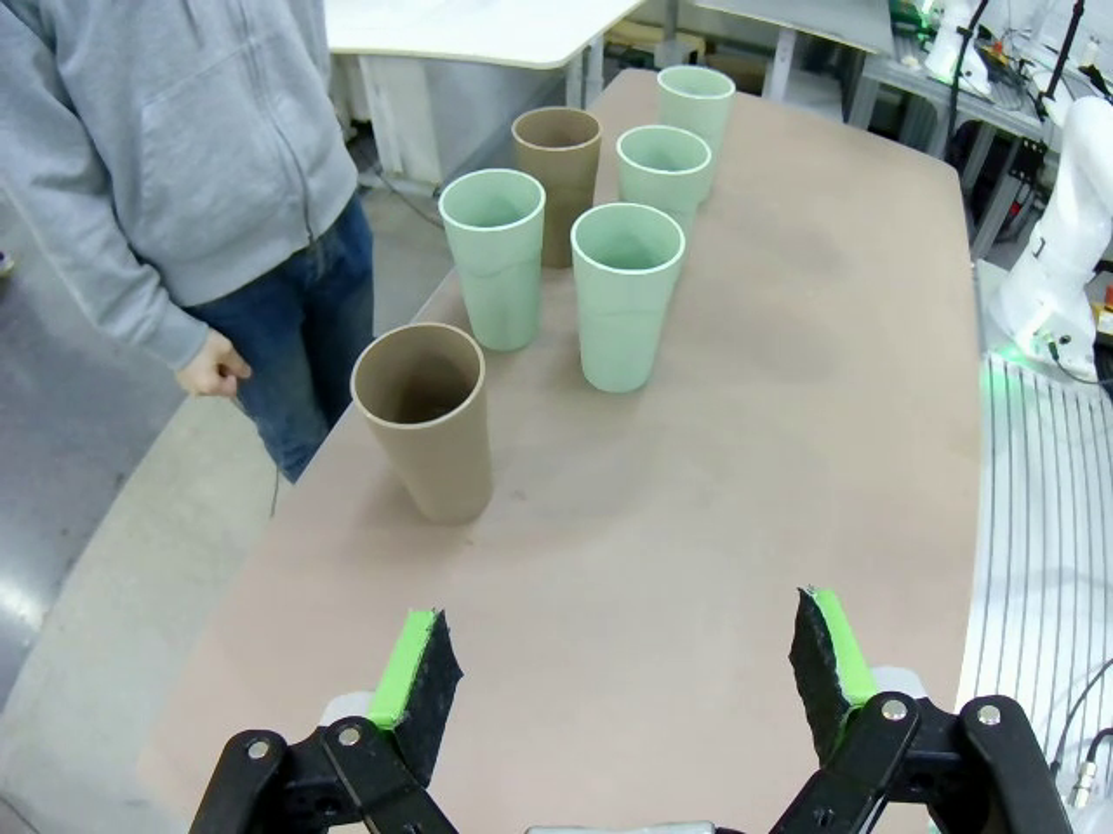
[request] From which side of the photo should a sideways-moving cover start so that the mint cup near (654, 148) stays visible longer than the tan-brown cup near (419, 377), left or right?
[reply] Left
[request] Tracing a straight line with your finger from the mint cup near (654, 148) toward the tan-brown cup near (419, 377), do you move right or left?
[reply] Left
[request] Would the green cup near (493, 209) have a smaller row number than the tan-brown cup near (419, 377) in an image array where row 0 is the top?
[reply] Yes
